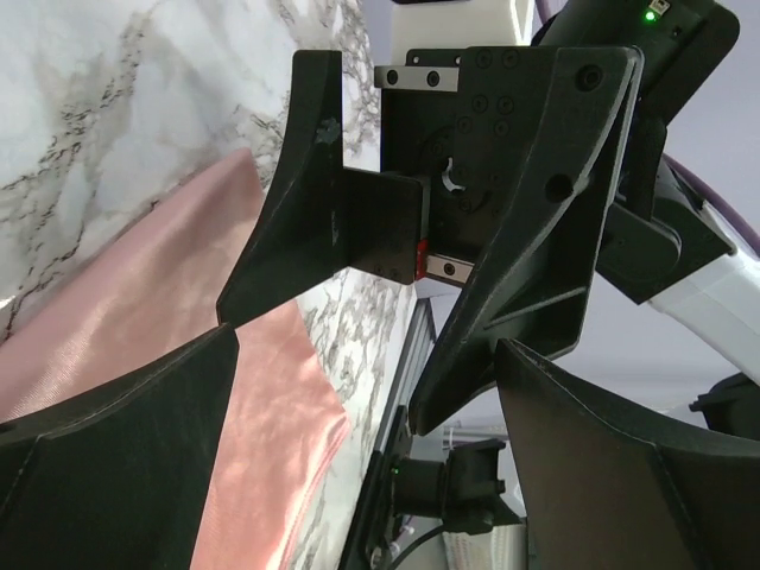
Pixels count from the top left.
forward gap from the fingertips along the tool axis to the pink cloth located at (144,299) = 4.9 centimeters
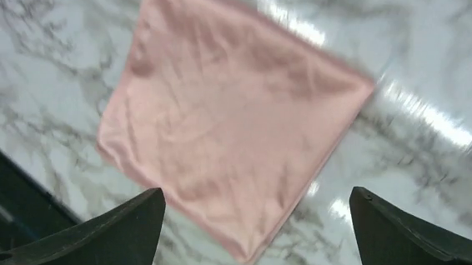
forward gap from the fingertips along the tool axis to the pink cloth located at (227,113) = 18.0 centimeters
